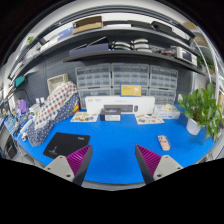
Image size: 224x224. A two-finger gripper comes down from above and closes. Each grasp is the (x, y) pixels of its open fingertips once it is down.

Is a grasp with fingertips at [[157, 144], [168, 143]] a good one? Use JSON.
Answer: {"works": true}

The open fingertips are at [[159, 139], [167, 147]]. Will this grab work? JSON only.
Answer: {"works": false, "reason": "too_narrow"}

